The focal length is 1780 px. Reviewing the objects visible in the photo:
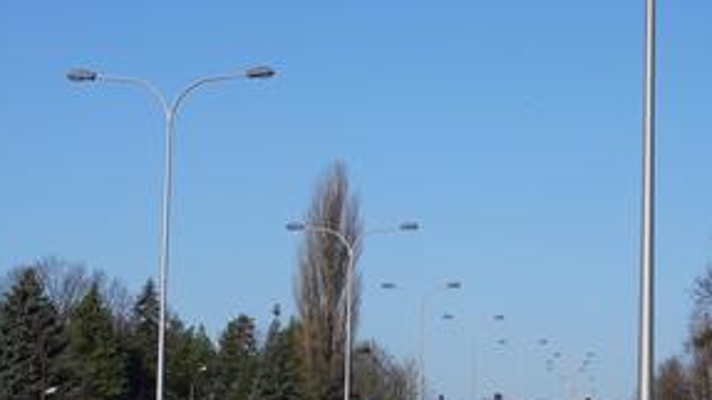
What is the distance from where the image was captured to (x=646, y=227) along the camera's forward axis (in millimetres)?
16939

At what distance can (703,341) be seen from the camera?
73000 millimetres

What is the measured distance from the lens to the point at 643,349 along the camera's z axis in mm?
16771

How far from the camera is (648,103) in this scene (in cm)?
1734

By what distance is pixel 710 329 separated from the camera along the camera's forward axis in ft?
233
